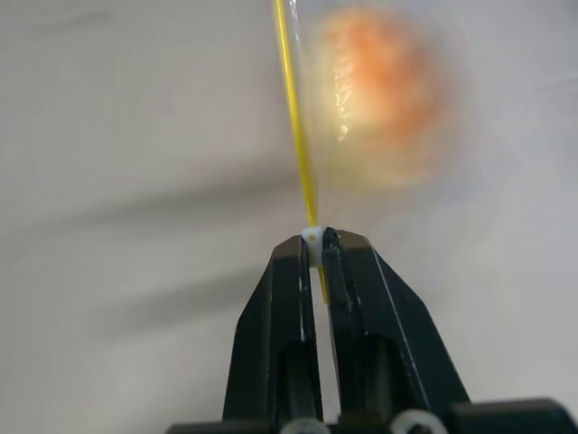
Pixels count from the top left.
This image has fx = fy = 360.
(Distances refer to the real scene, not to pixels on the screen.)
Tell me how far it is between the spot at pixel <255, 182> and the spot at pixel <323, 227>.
0.080 meters

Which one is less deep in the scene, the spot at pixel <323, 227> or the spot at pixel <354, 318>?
The spot at pixel <354, 318>

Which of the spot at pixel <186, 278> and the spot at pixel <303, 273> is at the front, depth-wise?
The spot at pixel <303, 273>

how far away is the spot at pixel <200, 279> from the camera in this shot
0.151 meters

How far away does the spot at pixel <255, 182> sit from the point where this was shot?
0.173 meters

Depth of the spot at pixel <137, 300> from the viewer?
0.140 meters

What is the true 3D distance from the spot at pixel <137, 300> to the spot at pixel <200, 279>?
0.026 meters

